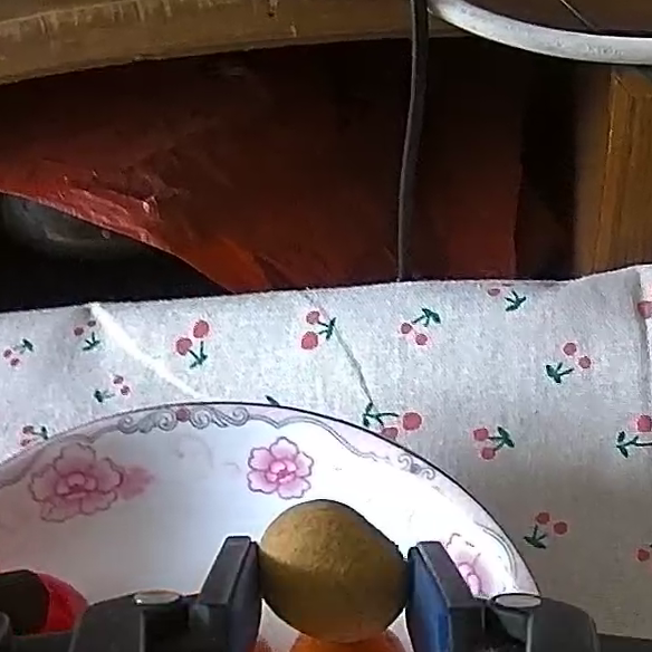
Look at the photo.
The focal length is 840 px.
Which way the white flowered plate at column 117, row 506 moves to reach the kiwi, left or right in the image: right.
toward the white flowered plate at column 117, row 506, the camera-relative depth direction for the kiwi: farther
